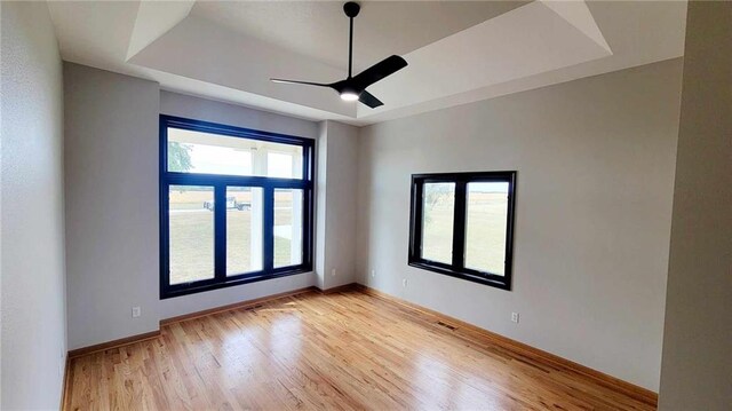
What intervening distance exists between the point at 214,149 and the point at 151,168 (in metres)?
0.90

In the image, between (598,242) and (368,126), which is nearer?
(598,242)

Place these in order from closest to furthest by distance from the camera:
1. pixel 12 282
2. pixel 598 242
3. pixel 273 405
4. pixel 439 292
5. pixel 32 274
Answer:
1. pixel 12 282
2. pixel 32 274
3. pixel 273 405
4. pixel 598 242
5. pixel 439 292

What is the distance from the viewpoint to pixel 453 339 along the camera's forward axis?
3.62 meters

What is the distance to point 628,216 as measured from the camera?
9.10ft

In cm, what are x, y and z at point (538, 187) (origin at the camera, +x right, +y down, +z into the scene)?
(182, -19, 335)

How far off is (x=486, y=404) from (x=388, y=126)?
375cm

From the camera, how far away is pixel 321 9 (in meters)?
2.61

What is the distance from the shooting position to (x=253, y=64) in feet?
11.4

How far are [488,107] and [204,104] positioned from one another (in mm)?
3453

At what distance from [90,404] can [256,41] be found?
3479mm

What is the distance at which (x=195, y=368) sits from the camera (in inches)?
114

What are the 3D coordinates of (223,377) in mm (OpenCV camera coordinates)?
(-1250, 1506, 2781)

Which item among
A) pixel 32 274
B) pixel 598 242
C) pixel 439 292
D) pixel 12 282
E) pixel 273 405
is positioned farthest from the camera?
pixel 439 292

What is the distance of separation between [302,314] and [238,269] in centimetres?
113

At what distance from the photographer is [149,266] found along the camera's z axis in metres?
3.38

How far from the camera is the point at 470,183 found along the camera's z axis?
3.97 meters

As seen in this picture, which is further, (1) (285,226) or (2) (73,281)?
(1) (285,226)

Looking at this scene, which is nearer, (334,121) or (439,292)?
(439,292)

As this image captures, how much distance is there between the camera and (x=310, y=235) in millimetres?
5207

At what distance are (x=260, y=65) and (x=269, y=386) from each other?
3203mm

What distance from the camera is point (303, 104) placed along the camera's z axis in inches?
160

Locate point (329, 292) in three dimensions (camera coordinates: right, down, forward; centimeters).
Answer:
(-58, 141, 513)
